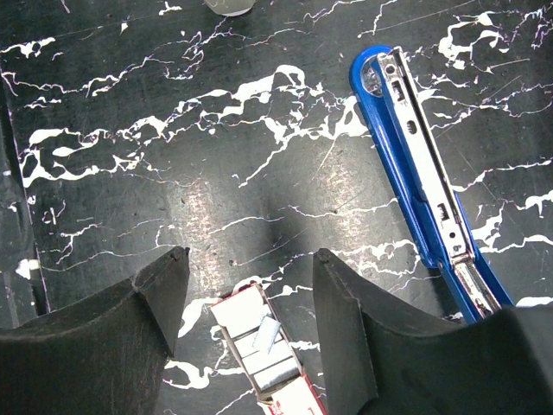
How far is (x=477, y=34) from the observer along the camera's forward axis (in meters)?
0.25

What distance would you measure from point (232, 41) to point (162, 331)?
0.706ft

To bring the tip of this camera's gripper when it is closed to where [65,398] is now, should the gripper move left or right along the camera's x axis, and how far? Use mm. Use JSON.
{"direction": "left", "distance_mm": 23}

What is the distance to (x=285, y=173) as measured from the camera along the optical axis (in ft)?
0.86

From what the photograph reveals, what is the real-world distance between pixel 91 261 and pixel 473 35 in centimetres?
31.0

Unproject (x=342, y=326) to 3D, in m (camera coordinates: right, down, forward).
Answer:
(0.016, 0.028, 0.089)

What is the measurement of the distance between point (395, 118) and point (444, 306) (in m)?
0.13

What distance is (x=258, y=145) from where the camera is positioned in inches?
10.30

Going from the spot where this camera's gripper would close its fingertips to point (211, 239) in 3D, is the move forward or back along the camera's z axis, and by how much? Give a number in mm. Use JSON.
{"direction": "forward", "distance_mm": 116}

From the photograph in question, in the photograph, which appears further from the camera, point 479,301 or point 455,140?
point 455,140

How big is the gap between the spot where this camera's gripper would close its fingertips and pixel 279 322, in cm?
11.9

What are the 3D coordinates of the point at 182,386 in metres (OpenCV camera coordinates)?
(-0.068, 0.129, 0.268)

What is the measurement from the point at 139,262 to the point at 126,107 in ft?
0.36

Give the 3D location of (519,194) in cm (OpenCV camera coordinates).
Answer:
(16.5, -0.8, 25.6)

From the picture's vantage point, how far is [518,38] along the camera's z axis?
25.3 cm

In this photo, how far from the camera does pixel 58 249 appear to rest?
26.9 cm

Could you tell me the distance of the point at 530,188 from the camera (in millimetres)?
255

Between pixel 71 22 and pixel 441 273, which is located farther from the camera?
pixel 71 22

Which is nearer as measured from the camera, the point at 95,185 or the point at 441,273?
the point at 441,273

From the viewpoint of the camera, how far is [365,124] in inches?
10.18

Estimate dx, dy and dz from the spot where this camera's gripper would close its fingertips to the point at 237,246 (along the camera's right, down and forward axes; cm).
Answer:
(-1.6, 0.9, 11.5)

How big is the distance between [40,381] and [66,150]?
254 mm

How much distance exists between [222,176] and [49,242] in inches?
5.39

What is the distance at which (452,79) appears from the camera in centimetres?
25.6

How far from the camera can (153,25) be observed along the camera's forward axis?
0.26 m
